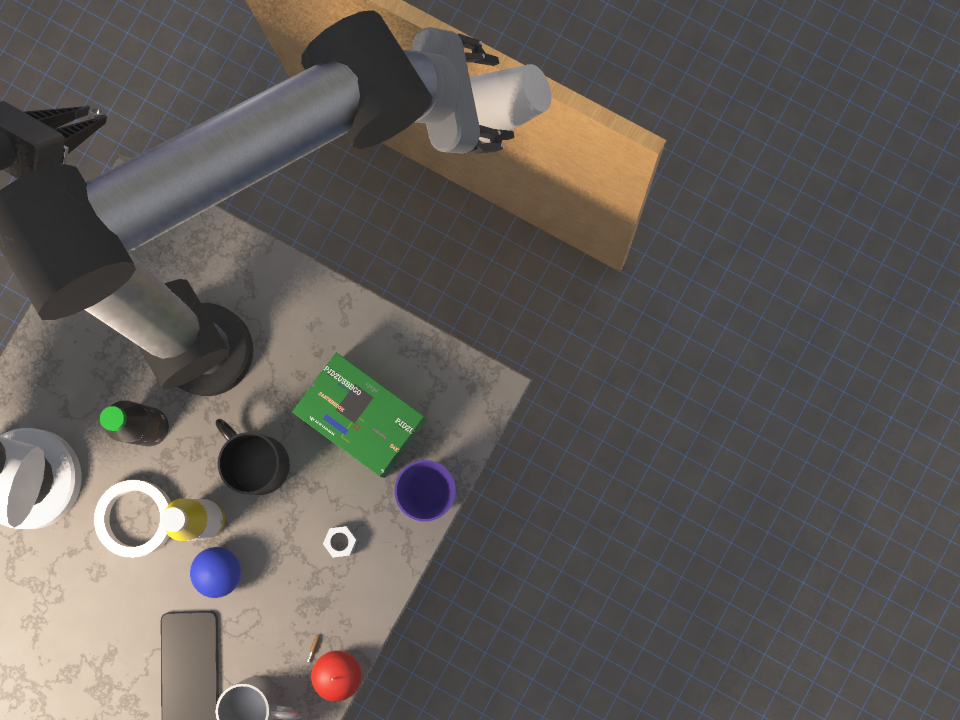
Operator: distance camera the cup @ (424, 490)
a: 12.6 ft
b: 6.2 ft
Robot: b
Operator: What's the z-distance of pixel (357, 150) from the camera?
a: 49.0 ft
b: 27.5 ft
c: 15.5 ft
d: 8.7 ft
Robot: d
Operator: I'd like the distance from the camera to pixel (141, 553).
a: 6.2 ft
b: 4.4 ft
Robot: a
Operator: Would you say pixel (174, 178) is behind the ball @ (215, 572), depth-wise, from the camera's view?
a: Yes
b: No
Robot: b
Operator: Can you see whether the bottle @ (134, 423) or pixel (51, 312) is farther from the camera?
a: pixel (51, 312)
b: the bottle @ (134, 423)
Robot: b
